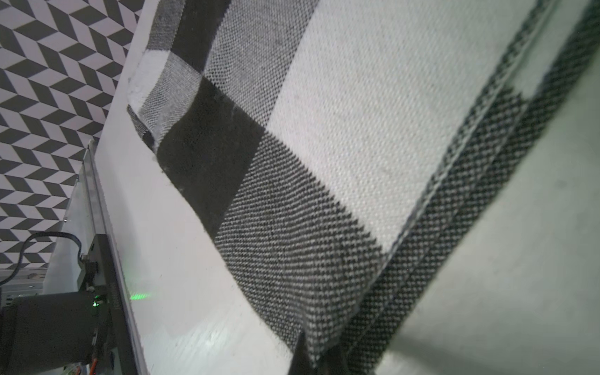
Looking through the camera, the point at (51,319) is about 202 mm away.
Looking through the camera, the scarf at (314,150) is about 100 mm away.
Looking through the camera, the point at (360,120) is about 91 mm away.
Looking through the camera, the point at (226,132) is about 143 mm away.
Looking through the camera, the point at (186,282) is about 164 mm away.
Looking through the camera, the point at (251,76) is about 135 mm away.
